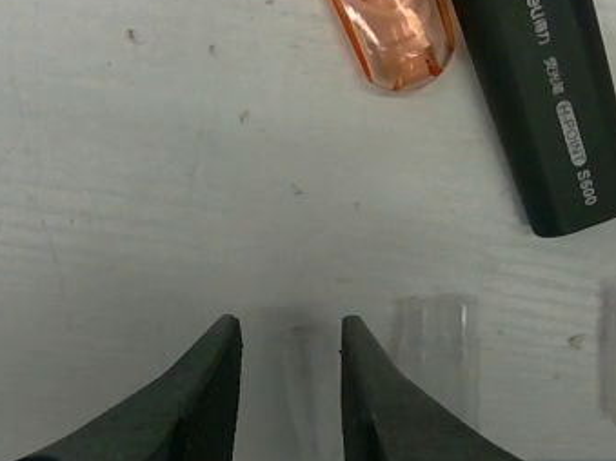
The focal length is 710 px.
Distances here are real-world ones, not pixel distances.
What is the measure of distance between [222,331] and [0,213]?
0.217 ft

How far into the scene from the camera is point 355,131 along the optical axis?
16.0 cm

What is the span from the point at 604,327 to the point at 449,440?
0.103 meters

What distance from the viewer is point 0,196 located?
165 mm

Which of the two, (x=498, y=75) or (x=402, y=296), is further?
(x=402, y=296)

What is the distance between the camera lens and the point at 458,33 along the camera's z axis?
15.5cm

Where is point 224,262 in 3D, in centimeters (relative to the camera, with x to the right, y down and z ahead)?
(-1.9, 0.7, 16.6)

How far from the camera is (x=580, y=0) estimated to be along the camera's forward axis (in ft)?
0.467

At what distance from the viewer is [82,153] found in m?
0.162

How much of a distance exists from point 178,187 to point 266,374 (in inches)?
1.93

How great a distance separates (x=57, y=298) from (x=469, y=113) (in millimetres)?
105

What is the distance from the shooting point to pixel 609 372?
0.167m

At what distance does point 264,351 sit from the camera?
0.554 ft

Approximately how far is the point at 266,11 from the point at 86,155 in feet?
0.170

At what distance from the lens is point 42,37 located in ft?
0.520

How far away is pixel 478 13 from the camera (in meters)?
0.143

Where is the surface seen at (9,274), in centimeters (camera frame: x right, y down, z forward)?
(-7.0, 1.1, 16.8)

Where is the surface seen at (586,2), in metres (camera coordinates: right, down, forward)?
(0.056, -0.046, 0.143)

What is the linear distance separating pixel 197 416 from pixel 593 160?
0.099m
